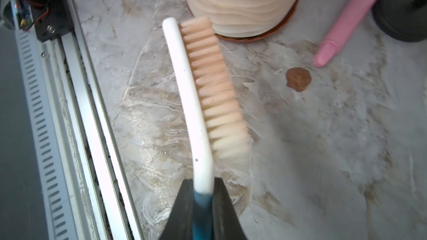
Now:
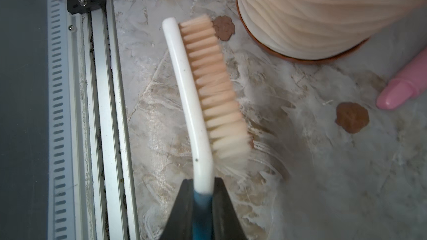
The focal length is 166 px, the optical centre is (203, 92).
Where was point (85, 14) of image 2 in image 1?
[55, 40]
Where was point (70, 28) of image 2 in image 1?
[42, 55]
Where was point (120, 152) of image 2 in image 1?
[109, 156]
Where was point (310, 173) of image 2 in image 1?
[275, 131]
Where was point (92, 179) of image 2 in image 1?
[87, 186]
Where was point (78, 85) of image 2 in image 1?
[59, 104]
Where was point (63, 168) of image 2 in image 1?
[56, 183]
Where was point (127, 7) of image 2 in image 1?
[95, 27]
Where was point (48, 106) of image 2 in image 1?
[32, 131]
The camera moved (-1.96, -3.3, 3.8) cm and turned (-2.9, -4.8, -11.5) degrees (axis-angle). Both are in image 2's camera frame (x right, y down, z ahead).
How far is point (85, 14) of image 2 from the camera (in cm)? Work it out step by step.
In image 1: (55, 40)
Lens distortion: small, but non-square pixels can throw off triangulation
Estimated depth ≈ 31.9 cm
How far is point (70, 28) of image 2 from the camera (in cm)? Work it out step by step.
In image 1: (42, 55)
Lens distortion: small, but non-square pixels can throw off triangulation
Estimated depth ≈ 30.5 cm
